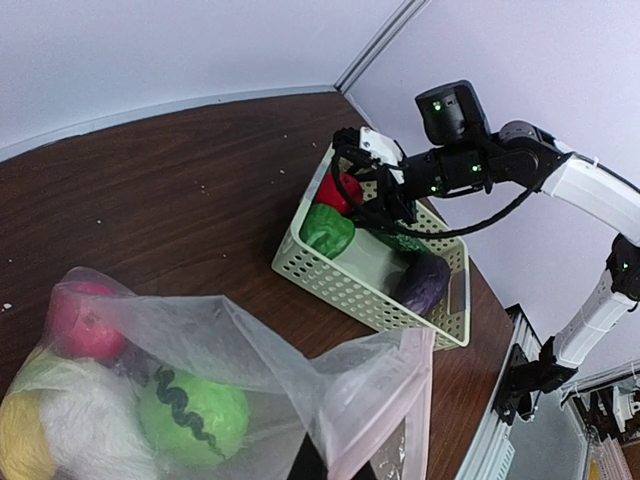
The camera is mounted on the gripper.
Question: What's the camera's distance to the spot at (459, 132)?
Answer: 13.3 in.

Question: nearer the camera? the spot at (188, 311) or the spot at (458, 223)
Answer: The spot at (188, 311).

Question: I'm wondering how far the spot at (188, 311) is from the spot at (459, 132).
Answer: 13.2 in.

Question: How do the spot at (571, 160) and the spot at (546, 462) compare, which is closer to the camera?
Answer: The spot at (571, 160).

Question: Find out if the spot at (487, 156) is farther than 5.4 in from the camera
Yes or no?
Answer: Yes.

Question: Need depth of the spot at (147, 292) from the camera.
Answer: 12.3 in.

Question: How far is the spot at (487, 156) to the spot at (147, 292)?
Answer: 15.6 in.

